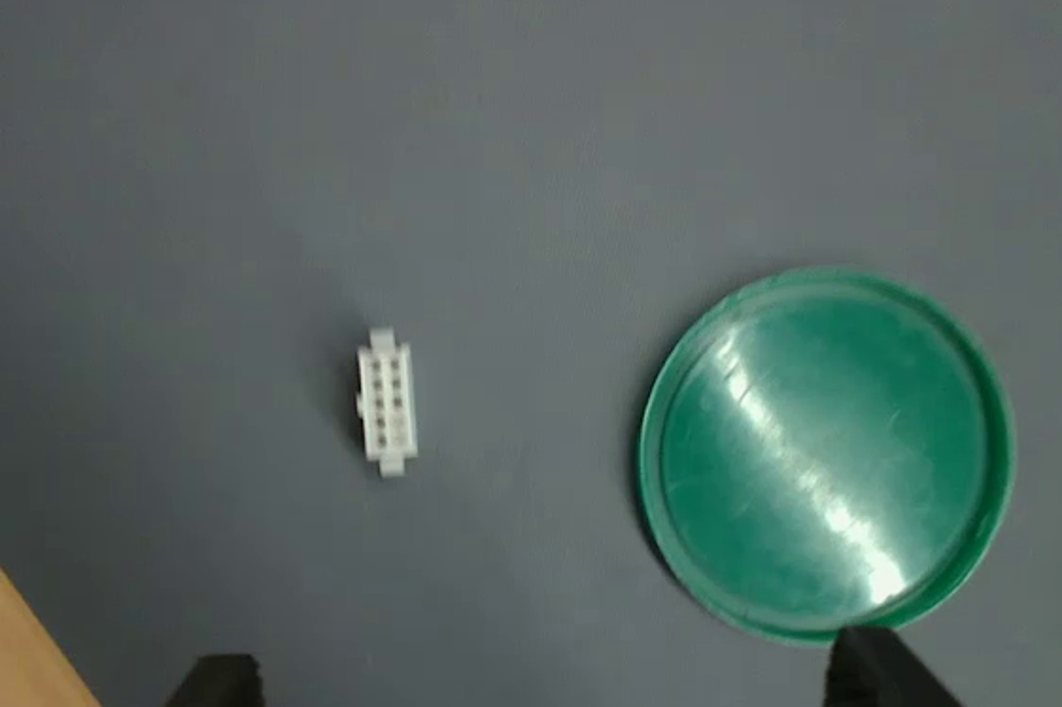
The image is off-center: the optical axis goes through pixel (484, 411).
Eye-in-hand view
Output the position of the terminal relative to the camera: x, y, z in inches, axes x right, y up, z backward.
(-0.8, 0.1, -9.6)

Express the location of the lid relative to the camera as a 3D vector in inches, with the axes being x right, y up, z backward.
(3.1, -0.4, -10.6)

